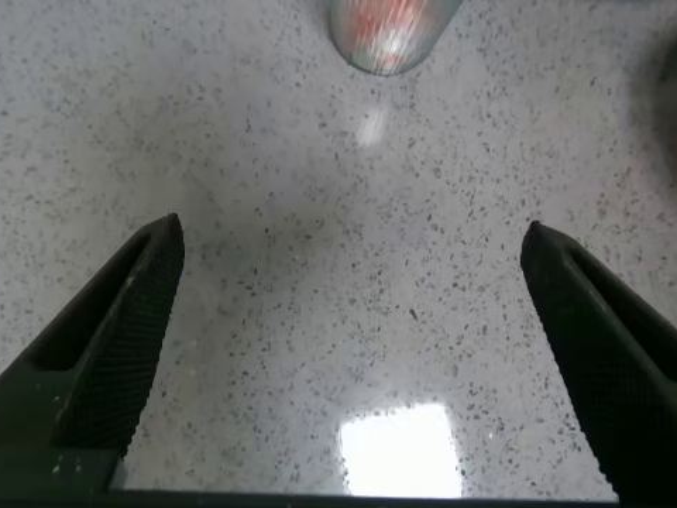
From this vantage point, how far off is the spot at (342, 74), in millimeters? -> 296 mm
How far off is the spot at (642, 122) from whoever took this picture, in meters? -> 0.311 m
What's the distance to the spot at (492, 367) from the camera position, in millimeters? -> 282 mm
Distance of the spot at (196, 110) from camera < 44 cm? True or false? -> true
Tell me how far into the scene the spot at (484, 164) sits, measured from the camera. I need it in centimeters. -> 29.7 cm
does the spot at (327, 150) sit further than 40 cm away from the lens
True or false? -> false
